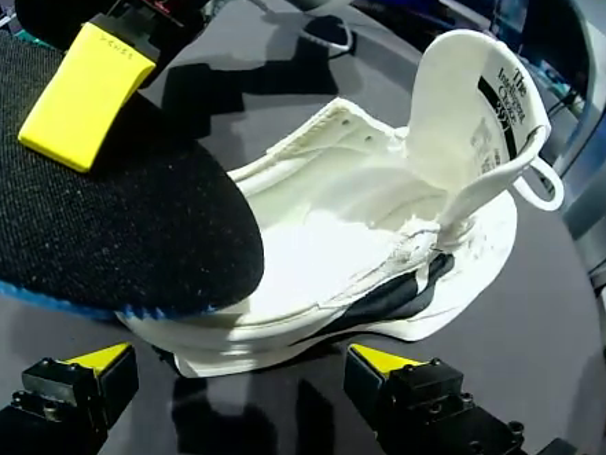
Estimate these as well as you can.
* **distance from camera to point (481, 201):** 9cm
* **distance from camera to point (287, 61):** 39cm
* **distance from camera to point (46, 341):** 15cm
